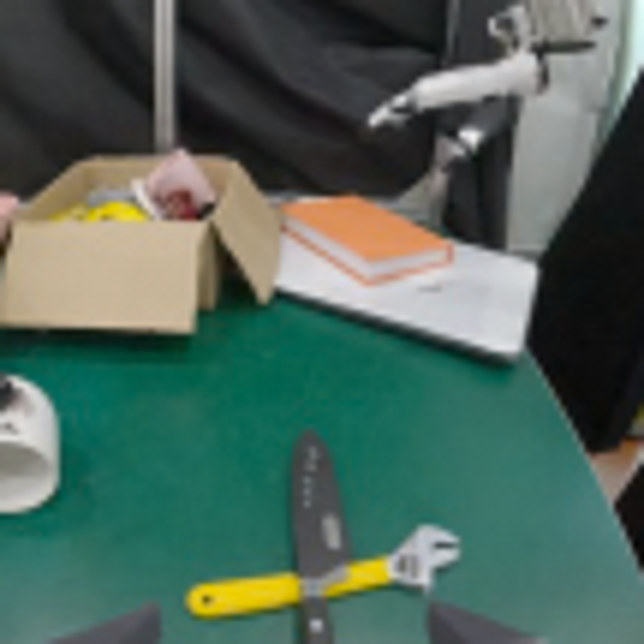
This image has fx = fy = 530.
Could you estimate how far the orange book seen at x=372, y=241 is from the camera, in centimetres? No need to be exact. around 73 cm
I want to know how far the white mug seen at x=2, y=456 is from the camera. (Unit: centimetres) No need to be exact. around 34 cm
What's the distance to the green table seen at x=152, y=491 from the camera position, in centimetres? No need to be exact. around 39 cm
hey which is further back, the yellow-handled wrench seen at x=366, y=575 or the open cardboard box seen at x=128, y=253 the open cardboard box
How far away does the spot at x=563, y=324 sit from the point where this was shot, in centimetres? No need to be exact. around 132 cm
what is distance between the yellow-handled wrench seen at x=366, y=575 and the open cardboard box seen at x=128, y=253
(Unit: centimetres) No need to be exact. around 40 cm
